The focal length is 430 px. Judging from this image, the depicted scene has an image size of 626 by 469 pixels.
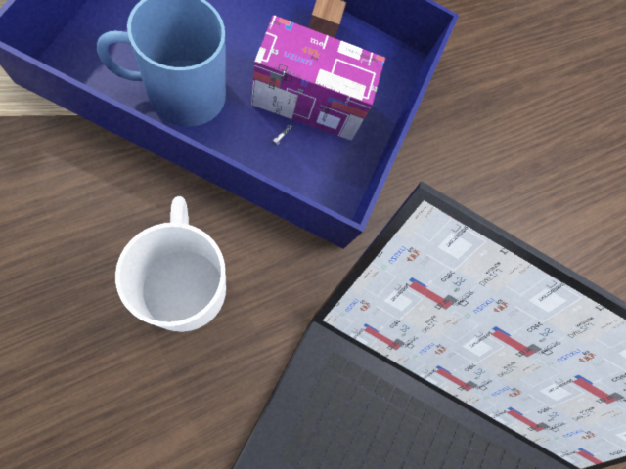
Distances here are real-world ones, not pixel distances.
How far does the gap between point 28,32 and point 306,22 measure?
31.1 centimetres

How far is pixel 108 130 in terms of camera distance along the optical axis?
1.556ft

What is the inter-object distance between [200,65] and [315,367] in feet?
1.02

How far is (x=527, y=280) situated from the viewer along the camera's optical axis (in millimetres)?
328

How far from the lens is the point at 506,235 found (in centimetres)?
31.2

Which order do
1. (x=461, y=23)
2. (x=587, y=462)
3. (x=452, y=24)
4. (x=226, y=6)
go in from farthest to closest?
(x=461, y=23)
(x=226, y=6)
(x=452, y=24)
(x=587, y=462)

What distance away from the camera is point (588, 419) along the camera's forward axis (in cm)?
40.2

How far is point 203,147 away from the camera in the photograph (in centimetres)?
40.9

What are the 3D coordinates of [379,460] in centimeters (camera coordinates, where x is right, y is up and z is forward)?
(6.5, -22.3, 42.6)

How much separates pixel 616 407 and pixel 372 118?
387 mm

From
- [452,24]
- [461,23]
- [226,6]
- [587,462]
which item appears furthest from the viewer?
[461,23]

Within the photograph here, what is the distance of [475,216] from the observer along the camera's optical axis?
0.31 meters

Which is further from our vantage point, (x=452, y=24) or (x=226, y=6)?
(x=226, y=6)

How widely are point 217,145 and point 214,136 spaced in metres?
0.01

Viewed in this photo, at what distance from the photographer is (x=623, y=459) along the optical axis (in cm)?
42.2

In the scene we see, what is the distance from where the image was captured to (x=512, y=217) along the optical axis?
54.2 centimetres

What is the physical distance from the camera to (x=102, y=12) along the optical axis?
0.51m

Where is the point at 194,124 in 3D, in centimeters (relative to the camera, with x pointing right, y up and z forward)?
(-13.3, 12.3, 48.6)

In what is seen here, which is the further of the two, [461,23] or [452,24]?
[461,23]

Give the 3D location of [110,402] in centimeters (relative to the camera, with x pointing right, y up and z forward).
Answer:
(-19.1, -15.8, 40.8)

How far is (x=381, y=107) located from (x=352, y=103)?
0.10m

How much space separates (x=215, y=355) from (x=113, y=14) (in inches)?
16.11

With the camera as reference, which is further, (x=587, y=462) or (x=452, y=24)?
(x=452, y=24)
